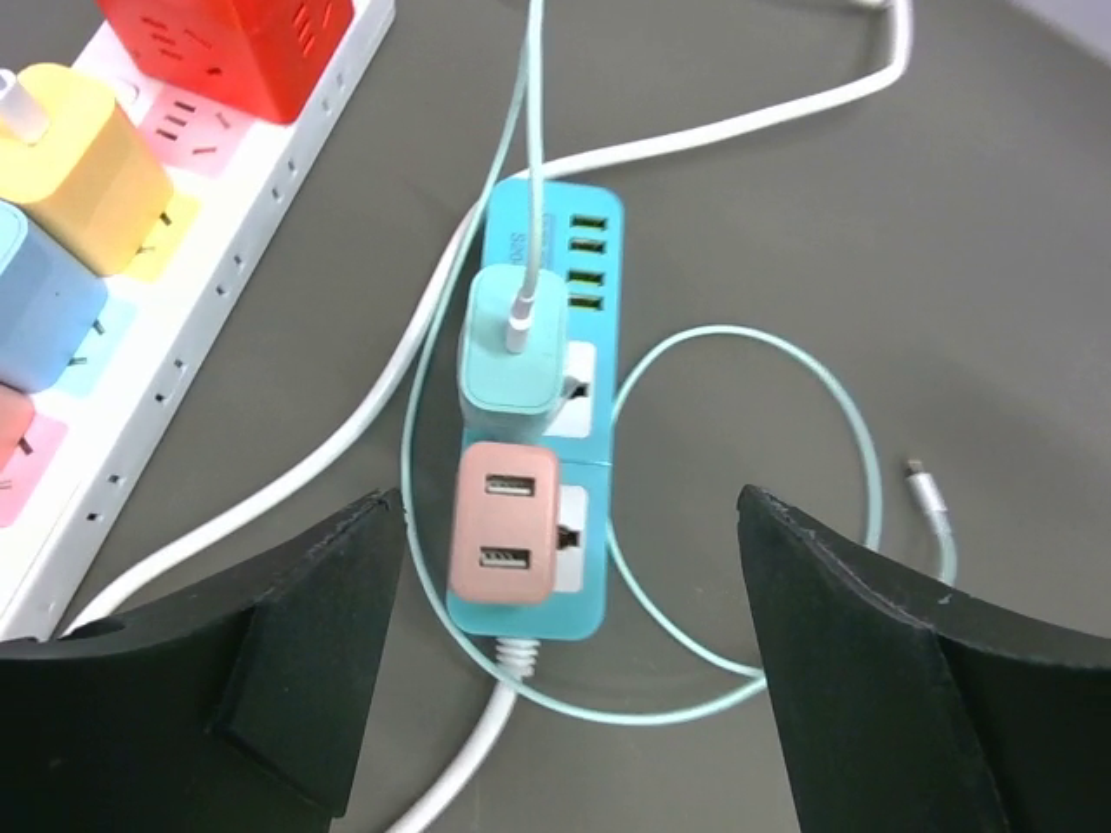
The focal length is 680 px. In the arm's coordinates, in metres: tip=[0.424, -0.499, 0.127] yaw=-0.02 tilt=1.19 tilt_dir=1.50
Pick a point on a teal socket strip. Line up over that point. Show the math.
Teal socket strip: at (530, 620)
Spot straight below the gripper: (558, 521)
Offset right in the picture ≈ -0.004 m
Offset up in the picture ≈ -0.022 m
Picture right, in the arm's axes = (cos(yaw), sin(yaw)) = (cos(-0.02), sin(-0.02)) = (1.000, -0.020)
Picture up, in the arm's axes = (-sin(yaw), cos(yaw)) = (0.020, 1.000)
Move = offset right × picture right + offset up × picture up = -0.004 × (1.000, -0.020) + (-0.022) × (0.020, 1.000) = (-0.004, -0.022) m
Target = tip + move = (0.424, -0.499) + (-0.004, -0.022) = (0.420, -0.521) m
Distance to move = √((-0.004)² + (-0.022)²) = 0.022 m
Lined up before moving (within 0.02 m)? 0.022 ≥ 0.02, so no
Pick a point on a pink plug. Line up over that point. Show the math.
Pink plug: at (504, 521)
Spot straight below the gripper: (558, 521)
Offset right in the picture ≈ -0.013 m
Offset up in the picture ≈ 0.000 m
Picture right, in the arm's axes = (cos(yaw), sin(yaw)) = (cos(-0.02), sin(-0.02)) = (1.000, -0.020)
Picture up, in the arm's axes = (-sin(yaw), cos(yaw)) = (0.020, 1.000)
Move = offset right × picture right + offset up × picture up = -0.013 × (1.000, -0.020) + 0.000 × (0.020, 1.000) = (-0.013, 0.000) m
Target = tip + move = (0.424, -0.499) + (-0.013, 0.000) = (0.411, -0.499) m
Distance to move = √((-0.013)² + 0.000²) = 0.013 m
Lined up before moving (within 0.02 m)? 0.013 < 0.02, so yes
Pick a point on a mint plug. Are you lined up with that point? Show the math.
Mint plug: at (512, 337)
Spot straight below the gripper: (558, 521)
Offset right in the picture ≈ -0.013 m
Offset up in the picture ≈ 0.047 m
Picture right, in the arm's axes = (cos(yaw), sin(yaw)) = (cos(-0.02), sin(-0.02)) = (1.000, -0.020)
Picture up, in the arm's axes = (-sin(yaw), cos(yaw)) = (0.020, 1.000)
Move = offset right × picture right + offset up × picture up = -0.013 × (1.000, -0.020) + 0.047 × (0.020, 1.000) = (-0.012, 0.047) m
Target = tip + move = (0.424, -0.499) + (-0.012, 0.047) = (0.412, -0.452) m
Distance to move = √((-0.012)² + 0.047²) = 0.049 m
Lined up (within 0.02 m)? 0.049 ≥ 0.02, so no
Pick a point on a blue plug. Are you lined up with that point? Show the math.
Blue plug: at (35, 304)
Spot straight below the gripper: (558, 521)
Offset right in the picture ≈ -0.145 m
Offset up in the picture ≈ 0.060 m
Picture right, in the arm's axes = (cos(yaw), sin(yaw)) = (cos(-0.02), sin(-0.02)) = (1.000, -0.020)
Picture up, in the arm's axes = (-sin(yaw), cos(yaw)) = (0.020, 1.000)
Move = offset right × picture right + offset up × picture up = -0.145 × (1.000, -0.020) + 0.060 × (0.020, 1.000) = (-0.144, 0.063) m
Target = tip + move = (0.424, -0.499) + (-0.144, 0.063) = (0.280, -0.436) m
Distance to move = √((-0.144)² + 0.063²) = 0.157 m
Lined up (within 0.02 m)? 0.157 ≥ 0.02, so no
